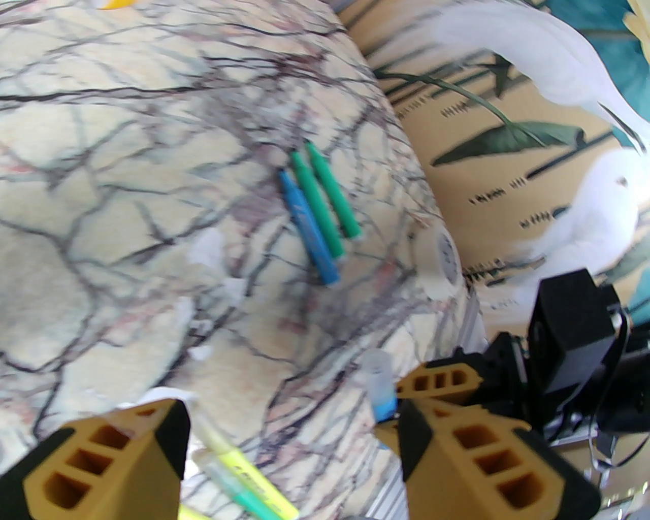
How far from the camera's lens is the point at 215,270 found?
24.0 cm

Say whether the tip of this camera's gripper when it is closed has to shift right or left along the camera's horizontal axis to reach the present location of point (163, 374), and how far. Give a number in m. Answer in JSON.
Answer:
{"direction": "left", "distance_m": 0.078}

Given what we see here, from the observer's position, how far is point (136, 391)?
0.174 meters

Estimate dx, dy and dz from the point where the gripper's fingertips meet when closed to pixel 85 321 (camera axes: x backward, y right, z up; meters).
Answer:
(-0.073, -0.116, 0.004)

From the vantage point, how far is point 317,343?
0.964ft

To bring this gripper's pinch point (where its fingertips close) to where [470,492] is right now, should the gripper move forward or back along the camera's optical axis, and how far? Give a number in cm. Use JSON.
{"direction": "back", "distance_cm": 4.6}

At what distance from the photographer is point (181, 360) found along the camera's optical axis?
203 millimetres

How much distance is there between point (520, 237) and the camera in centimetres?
59.7

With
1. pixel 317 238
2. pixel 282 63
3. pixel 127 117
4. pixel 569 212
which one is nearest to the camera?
pixel 127 117

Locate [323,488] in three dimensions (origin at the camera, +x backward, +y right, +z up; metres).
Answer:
(-0.250, 0.026, -0.218)

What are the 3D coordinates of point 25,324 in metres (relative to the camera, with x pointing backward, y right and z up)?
(-0.136, -0.149, -0.041)

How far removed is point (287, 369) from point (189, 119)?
8.64 inches

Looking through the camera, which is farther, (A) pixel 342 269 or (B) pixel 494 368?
(A) pixel 342 269

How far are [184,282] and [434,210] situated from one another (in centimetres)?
52.3

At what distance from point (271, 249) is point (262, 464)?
0.177m

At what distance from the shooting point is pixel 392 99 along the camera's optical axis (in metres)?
0.650

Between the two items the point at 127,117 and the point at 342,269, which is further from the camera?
the point at 342,269

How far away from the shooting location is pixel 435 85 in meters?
0.584

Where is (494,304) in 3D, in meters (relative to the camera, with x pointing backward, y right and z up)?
(-0.681, 0.465, -0.129)

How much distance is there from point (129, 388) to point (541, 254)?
2.465 feet

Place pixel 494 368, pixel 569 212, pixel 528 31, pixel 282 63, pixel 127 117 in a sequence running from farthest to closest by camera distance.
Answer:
pixel 569 212 > pixel 528 31 > pixel 282 63 > pixel 127 117 > pixel 494 368

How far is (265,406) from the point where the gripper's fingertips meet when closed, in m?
0.164

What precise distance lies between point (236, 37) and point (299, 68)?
0.341 feet

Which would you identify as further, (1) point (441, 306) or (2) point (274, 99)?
(1) point (441, 306)

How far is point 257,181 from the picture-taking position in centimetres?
29.3

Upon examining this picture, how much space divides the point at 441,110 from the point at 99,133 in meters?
0.628

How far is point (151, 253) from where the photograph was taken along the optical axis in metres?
0.207
